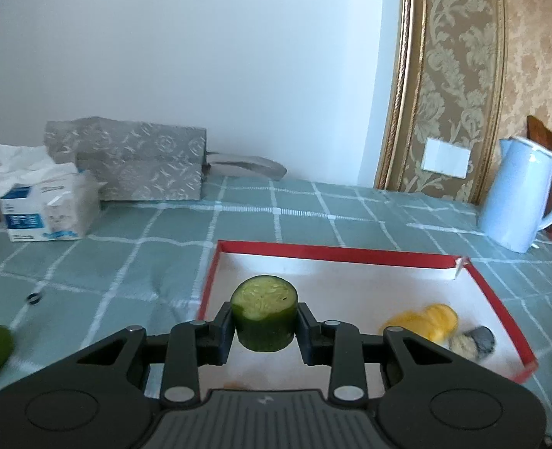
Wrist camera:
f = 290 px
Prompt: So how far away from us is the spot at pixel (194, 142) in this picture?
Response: ~0.421 m

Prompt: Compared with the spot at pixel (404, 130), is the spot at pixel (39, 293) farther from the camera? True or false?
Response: false

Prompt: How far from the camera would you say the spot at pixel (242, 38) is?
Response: ~0.601 m

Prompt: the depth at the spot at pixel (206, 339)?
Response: ~0.098 m

